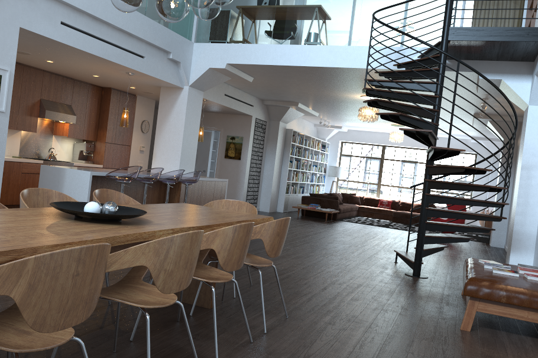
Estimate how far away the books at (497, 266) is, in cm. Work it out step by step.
Endpoints: (484, 265), (511, 268)
True size ≈ 27.5 cm
Apparent size = √((511 − 484)² + (268 − 265)²) = 27 px
Focal length ≈ 520 px
Depth = focal length × true size ÷ apparent size = 520 × 27.5 ÷ 27 = 529.6 cm
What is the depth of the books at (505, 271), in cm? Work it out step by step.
Endpoints: (492, 270), (519, 274)
True size ≈ 26.0 cm
Apparent size = √((519 − 492)² + (274 − 270)²) = 27 px
Depth = focal length × true size ÷ apparent size = 520 × 26.0 ÷ 27 = 500.7 cm
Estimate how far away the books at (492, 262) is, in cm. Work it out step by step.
Endpoints: (478, 261), (503, 264)
True size ≈ 26.8 cm
Apparent size = √((503 − 478)² + (264 − 261)²) = 25 px
Depth = focal length × true size ÷ apparent size = 520 × 26.8 ÷ 25 = 557.4 cm
